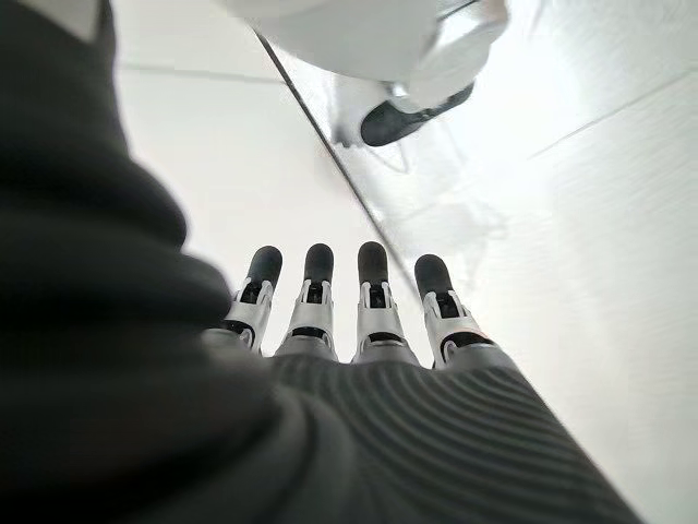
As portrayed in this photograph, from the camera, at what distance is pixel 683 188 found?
433 millimetres

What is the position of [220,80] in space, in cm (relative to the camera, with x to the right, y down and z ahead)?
(-11.0, -20.4, 35.6)

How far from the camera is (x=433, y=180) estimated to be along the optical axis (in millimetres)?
548

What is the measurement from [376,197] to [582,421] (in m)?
0.596

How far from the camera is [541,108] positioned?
1.516ft

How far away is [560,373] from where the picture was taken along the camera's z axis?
0.597 metres

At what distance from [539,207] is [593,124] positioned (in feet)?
0.428

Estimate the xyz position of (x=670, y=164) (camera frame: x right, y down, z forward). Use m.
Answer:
(0.485, -0.138, 0.428)

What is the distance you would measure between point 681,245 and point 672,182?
0.100 m

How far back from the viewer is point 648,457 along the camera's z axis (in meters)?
0.597

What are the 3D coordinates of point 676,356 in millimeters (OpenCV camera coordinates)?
(603, 157, 520)

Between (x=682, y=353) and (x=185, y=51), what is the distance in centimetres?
85.0

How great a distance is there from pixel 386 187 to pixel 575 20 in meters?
0.327

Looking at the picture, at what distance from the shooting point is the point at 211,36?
0.371 meters

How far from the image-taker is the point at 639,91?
1.344 feet

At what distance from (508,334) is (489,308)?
6.4cm

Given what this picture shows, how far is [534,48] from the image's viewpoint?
1.434ft

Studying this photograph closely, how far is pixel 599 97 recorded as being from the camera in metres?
0.432
